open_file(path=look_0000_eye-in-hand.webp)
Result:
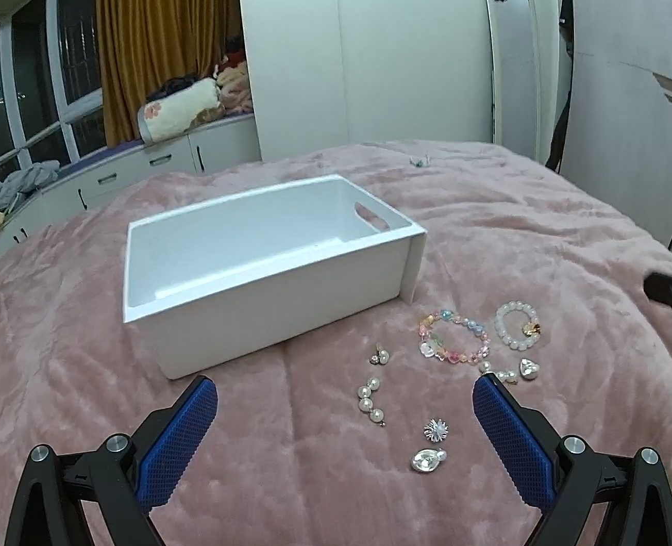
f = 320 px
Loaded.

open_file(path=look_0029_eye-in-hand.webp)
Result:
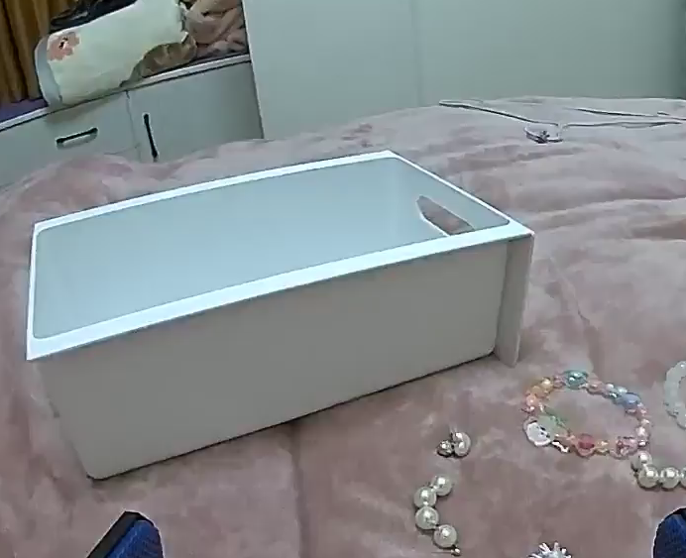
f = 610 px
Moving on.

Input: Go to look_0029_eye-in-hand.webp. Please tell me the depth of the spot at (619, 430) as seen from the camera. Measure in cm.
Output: 31.8cm, roughly.
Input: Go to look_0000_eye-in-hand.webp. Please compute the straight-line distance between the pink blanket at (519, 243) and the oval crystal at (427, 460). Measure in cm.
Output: That's roughly 35.2cm.
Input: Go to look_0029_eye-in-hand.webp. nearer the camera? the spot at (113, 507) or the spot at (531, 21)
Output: Should be the spot at (113, 507).
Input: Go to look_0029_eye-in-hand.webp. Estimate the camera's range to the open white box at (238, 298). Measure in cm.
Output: Looks like 29.2cm.
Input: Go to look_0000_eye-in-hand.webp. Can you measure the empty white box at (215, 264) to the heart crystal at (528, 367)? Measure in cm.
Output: Roughly 38.9cm in a straight line.
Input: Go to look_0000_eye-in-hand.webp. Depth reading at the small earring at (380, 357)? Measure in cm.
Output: Maybe 29.4cm.
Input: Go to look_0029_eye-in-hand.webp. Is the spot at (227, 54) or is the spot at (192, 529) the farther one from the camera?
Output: Probably the spot at (227, 54).
